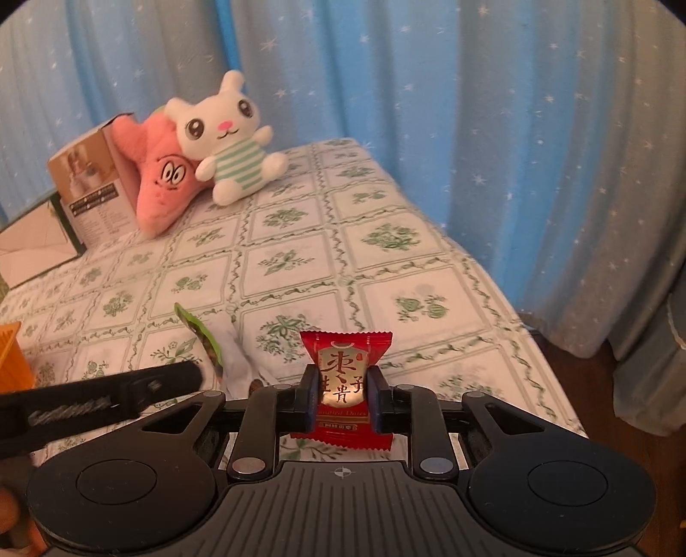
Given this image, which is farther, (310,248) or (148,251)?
(148,251)

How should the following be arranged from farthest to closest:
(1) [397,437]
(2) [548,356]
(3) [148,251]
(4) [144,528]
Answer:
(2) [548,356] → (3) [148,251] → (1) [397,437] → (4) [144,528]

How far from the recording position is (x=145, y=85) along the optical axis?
1.680 feet

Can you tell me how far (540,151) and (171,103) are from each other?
73.2 cm

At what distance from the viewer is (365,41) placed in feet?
1.55

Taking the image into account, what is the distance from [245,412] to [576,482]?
0.08 m

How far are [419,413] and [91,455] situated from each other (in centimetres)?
8.2

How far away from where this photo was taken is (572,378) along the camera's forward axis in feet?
2.94

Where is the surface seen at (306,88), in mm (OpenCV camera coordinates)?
(-66, -387, 504)

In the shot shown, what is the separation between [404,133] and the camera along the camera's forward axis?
0.60 metres

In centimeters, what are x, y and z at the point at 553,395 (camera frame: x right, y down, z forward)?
(13.6, 6.3, 16.7)

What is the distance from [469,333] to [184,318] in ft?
0.70

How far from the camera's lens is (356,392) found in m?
0.13

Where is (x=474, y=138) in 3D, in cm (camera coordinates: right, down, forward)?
(27.9, -33.3, 57.4)

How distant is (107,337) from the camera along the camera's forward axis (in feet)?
0.87

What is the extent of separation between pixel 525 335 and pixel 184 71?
0.67 m

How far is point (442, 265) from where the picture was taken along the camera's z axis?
0.27 metres

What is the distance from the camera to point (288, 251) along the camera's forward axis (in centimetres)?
31.2

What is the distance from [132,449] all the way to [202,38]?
0.65 metres

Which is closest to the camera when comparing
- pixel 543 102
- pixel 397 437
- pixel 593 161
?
pixel 397 437

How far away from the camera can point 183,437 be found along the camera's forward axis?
6.2 cm

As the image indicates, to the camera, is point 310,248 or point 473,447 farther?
point 310,248

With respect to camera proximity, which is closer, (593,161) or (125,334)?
(125,334)
